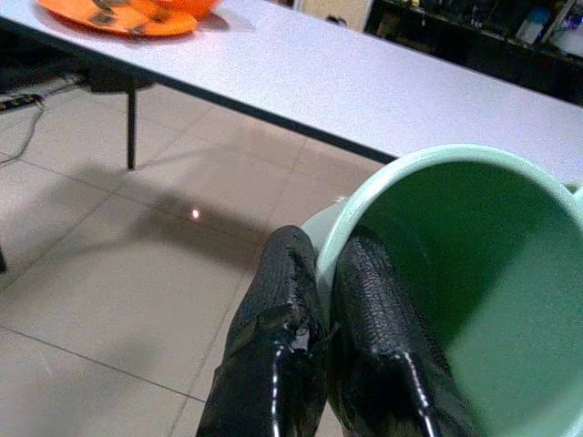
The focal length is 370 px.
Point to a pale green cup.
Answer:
[456, 265]

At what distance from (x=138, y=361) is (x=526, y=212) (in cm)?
91.4

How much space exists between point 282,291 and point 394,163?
0.123ft

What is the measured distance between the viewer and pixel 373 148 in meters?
0.420

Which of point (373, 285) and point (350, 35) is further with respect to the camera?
point (350, 35)

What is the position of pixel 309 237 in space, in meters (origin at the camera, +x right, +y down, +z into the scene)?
(0.004, 0.005, 0.084)

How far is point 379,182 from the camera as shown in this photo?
79 mm

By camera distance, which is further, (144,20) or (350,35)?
(350,35)

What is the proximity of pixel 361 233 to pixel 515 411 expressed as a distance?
66mm

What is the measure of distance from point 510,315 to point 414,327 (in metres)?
0.065

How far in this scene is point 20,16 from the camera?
435mm

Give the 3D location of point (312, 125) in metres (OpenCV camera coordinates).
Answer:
(0.025, -0.103, 0.425)

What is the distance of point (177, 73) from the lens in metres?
0.440

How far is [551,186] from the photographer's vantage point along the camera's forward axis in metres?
0.081

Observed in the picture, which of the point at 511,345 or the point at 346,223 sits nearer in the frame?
the point at 346,223

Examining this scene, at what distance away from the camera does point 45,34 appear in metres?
0.430

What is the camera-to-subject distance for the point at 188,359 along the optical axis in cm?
87.1

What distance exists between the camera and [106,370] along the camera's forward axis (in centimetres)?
81.2
